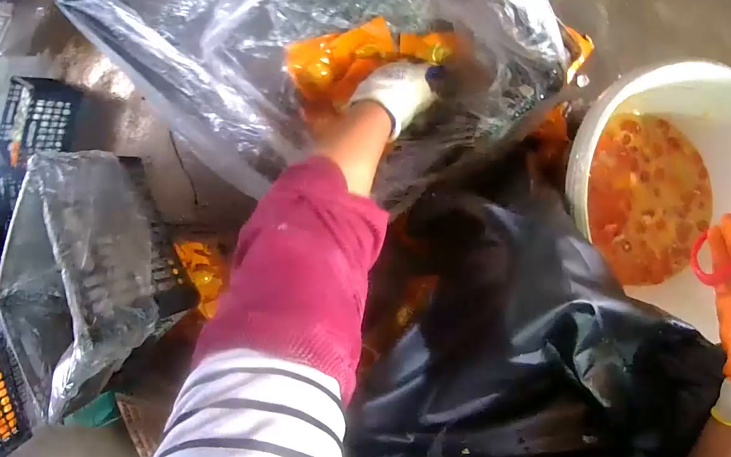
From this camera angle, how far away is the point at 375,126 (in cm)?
34.0

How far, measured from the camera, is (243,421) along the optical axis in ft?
0.446

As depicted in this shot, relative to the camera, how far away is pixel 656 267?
45.6cm

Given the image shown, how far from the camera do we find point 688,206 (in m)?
0.429

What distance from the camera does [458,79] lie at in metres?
0.467

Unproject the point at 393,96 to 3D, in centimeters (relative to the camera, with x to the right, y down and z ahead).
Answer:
(2.4, -13.8, 38.0)

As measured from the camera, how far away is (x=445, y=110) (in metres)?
0.450

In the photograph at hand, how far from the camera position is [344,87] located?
49.6 cm

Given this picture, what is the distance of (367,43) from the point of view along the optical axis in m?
0.473

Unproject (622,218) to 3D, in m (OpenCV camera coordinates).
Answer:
(0.376, -0.024, 0.470)

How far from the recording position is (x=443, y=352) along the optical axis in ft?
0.929
